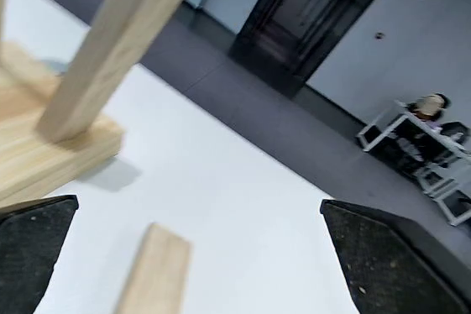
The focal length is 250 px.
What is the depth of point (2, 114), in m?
0.185
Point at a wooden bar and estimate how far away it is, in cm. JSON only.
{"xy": [132, 16], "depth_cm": 13.4}
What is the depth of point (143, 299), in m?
0.147
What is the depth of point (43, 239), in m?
0.078
